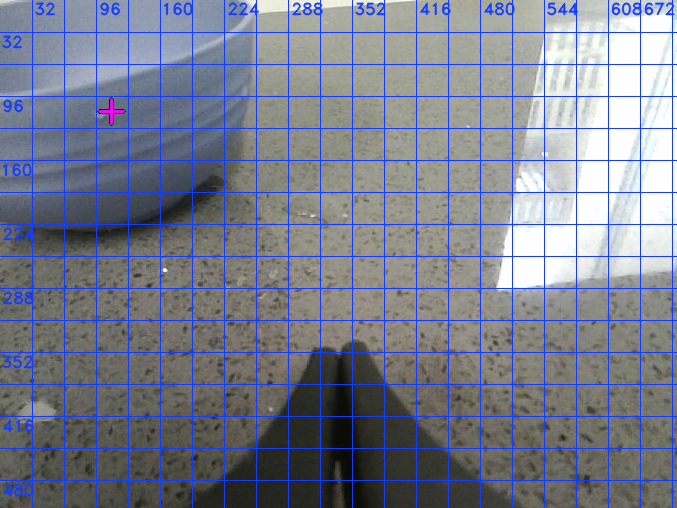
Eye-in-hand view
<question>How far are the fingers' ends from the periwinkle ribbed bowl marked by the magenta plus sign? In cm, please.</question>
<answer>11.1 cm</answer>
